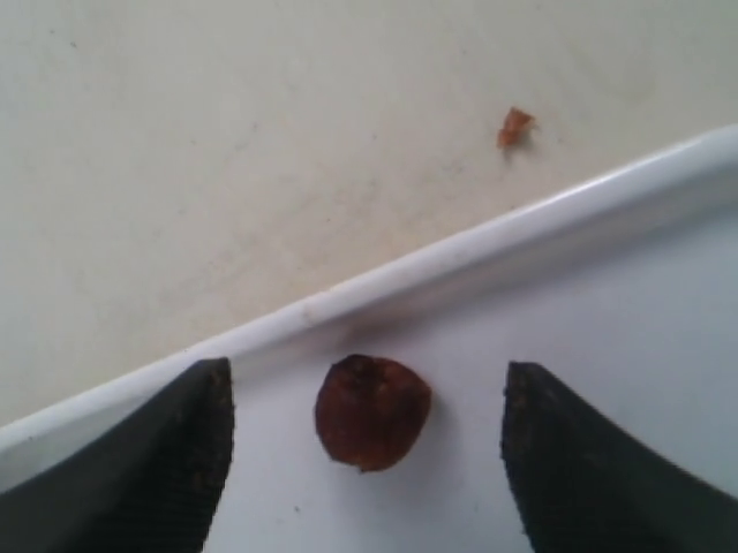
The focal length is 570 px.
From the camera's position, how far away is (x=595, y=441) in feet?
0.28

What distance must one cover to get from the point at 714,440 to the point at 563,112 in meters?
0.08

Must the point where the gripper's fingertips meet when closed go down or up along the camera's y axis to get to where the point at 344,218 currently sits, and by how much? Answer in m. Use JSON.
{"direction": "up", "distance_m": 0.039}

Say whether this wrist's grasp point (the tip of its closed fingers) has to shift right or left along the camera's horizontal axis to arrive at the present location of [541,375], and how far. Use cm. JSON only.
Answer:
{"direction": "right", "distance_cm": 3.2}

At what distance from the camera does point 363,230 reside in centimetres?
13.2

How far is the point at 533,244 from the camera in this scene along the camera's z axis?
11.7 cm

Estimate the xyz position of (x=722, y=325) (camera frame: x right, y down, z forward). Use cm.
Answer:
(7.2, 1.5, 11.7)

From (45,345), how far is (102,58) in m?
0.09

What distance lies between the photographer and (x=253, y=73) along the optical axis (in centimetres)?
12.6

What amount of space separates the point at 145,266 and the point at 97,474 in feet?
0.28

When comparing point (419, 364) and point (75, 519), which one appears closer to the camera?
point (75, 519)

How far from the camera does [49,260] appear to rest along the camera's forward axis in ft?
0.52

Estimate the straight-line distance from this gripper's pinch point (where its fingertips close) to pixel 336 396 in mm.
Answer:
11

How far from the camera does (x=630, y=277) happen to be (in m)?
0.12

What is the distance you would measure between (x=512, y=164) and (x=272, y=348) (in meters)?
0.07

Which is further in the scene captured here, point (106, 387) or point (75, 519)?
point (106, 387)

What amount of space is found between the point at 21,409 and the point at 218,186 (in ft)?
0.36

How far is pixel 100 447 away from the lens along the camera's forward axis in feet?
0.27

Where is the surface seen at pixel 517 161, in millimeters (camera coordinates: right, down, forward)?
(31, -18, 118)

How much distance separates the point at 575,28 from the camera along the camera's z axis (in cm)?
10.7

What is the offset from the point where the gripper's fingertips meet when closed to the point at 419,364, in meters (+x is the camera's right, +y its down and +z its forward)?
(0.011, -0.004, 0.019)

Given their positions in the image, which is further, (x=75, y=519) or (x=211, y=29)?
(x=211, y=29)

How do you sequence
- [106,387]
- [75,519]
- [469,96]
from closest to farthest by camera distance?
1. [75,519]
2. [469,96]
3. [106,387]

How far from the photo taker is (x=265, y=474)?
0.16 m

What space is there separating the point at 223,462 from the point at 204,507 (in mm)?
11

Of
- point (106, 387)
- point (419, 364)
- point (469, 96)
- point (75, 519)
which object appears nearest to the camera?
point (75, 519)

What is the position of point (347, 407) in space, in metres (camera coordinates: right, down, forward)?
(-0.004, 0.034, 0.125)
